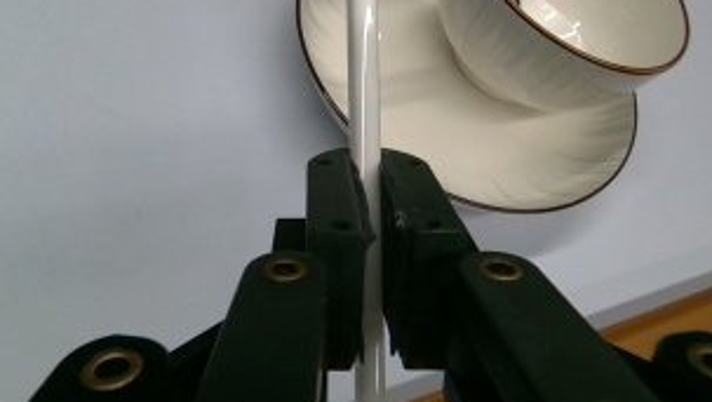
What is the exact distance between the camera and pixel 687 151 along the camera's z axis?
1.026 feet

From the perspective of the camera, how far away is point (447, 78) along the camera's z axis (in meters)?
0.268

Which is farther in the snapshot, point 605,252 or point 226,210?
point 605,252

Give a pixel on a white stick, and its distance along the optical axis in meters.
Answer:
(365,62), 0.103 meters

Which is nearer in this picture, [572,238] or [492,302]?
[492,302]

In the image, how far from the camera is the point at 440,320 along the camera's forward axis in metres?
0.084

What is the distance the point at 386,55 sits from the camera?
261 mm

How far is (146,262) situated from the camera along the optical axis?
185 millimetres

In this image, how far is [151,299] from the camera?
180mm

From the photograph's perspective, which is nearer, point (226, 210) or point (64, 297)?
point (64, 297)

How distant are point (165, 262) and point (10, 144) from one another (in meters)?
0.077

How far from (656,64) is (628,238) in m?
0.088

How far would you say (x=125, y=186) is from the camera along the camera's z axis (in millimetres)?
195

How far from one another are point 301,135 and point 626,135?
0.160 metres

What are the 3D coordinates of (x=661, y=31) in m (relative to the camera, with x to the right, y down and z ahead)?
(0.143, -0.080, 0.245)

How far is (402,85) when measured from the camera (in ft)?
0.838

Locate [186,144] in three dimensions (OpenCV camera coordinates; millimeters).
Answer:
(-72, -24, 212)

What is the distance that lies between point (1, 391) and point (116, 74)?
13.1 centimetres
